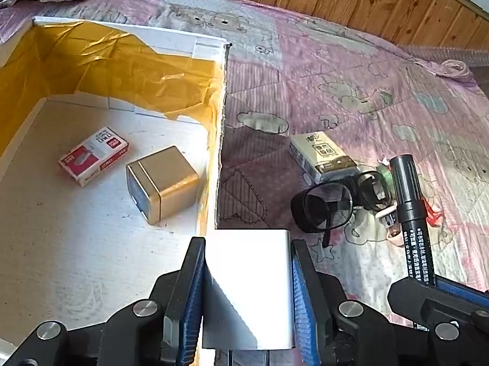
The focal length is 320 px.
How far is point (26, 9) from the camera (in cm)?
46.9
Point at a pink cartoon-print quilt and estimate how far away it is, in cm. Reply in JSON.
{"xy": [298, 73], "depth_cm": 53.8}
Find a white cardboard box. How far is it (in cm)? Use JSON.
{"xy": [46, 247], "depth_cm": 24.7}
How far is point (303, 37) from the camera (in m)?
0.65
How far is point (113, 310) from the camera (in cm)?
23.1
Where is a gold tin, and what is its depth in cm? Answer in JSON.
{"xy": [163, 185], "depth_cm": 27.1}
